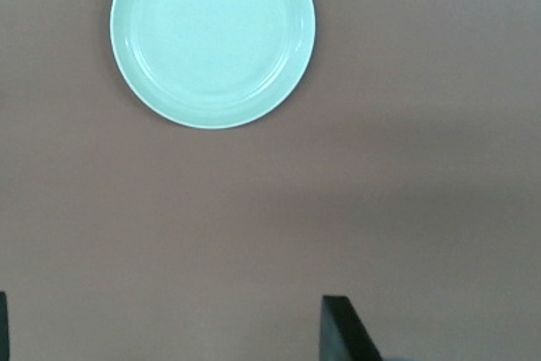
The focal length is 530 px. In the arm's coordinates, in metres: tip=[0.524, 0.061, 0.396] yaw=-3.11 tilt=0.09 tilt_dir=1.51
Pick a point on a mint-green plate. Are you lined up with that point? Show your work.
Mint-green plate: pixel (211, 22)
Going straight down, the gripper lands at: (192, 95)
Error right in the picture: about 0.019 m
Error up in the picture: about 0.073 m
Picture right, in the arm's axes = (cos(yaw), sin(yaw)) = (cos(-3.11), sin(-3.11)) = (-1.000, -0.032)
Picture up, in the arm's axes = (-sin(yaw), cos(yaw)) = (0.032, -1.000)
Move = error right * picture right + error up * picture up = 0.019 * (-1.000, -0.032) + 0.073 * (0.032, -1.000) = (-0.017, -0.074) m
Goal = tip + move = (0.524, 0.061) + (-0.017, -0.074) = (0.507, -0.013) m
Length of the move = sqrt((-0.017)^2 + (-0.074)^2) = 0.076 m
Lined up (within 0.02 m)? 0.076 >= 0.02, so no
